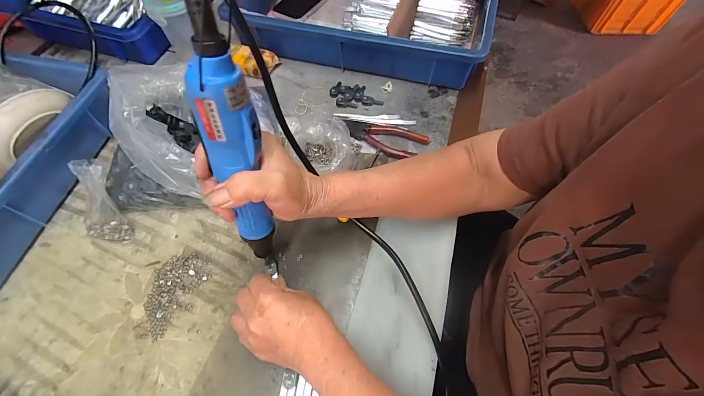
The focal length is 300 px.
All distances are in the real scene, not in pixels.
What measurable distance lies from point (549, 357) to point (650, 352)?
0.074 m

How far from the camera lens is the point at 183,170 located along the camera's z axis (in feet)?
1.148

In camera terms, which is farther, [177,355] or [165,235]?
[165,235]

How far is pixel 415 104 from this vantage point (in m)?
0.479

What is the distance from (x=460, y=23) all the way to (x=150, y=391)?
0.664m

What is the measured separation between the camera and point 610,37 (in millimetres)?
1335

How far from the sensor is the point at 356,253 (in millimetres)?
365

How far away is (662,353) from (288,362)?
256mm

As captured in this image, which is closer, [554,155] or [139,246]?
[554,155]

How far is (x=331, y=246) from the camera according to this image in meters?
0.369

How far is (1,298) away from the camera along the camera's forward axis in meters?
0.344

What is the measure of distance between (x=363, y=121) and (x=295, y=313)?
0.977 feet

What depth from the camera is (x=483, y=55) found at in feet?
1.360

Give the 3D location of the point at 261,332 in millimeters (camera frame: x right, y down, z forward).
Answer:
(-80, 120, 270)

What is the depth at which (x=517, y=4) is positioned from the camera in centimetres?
145.6

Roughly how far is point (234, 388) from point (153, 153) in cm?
26.7

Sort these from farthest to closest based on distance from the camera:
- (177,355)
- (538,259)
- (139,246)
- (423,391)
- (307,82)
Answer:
1. (307,82)
2. (139,246)
3. (177,355)
4. (423,391)
5. (538,259)

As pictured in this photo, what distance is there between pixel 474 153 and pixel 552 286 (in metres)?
0.136

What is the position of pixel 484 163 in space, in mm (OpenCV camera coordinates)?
(131, -34, 300)

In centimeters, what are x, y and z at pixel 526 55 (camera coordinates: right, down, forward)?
(77.5, -63.1, 134.6)

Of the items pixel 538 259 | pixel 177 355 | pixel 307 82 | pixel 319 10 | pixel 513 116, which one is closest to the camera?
pixel 538 259

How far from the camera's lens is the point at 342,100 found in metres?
0.480

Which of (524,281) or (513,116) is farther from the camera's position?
(513,116)
